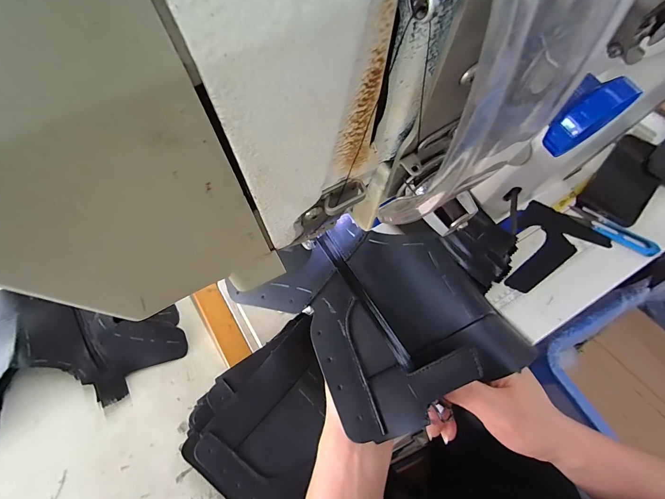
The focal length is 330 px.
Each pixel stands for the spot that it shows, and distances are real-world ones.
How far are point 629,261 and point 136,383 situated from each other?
66.8 centimetres

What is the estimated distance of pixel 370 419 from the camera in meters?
0.229

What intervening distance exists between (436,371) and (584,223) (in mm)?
404

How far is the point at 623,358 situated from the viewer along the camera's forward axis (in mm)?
697

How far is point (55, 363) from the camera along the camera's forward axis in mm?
401

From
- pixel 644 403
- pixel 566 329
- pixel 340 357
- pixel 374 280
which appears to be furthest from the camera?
pixel 644 403

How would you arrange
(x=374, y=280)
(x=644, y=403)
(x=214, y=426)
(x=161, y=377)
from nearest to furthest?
1. (x=374, y=280)
2. (x=214, y=426)
3. (x=161, y=377)
4. (x=644, y=403)

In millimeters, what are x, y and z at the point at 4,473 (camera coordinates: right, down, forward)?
(-378, 259, 371)

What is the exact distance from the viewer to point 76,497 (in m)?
0.360

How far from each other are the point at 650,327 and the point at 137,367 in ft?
3.126

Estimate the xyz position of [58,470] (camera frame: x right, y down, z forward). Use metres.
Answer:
(-0.316, 0.256, 0.372)

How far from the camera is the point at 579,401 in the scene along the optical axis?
0.533m

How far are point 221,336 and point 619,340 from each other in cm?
80.6

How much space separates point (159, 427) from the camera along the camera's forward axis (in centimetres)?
38.5

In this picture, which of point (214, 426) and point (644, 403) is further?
point (644, 403)

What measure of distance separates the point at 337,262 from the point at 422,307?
0.267 feet

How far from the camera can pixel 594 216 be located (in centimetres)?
48.0

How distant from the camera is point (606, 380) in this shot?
69.3 centimetres

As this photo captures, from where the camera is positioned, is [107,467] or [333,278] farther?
[107,467]

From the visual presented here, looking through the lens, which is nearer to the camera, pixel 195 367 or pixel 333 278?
pixel 333 278

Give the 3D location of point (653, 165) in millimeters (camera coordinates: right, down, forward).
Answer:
(482, -125, 505)

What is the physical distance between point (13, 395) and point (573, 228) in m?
0.785

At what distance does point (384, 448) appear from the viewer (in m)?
0.250
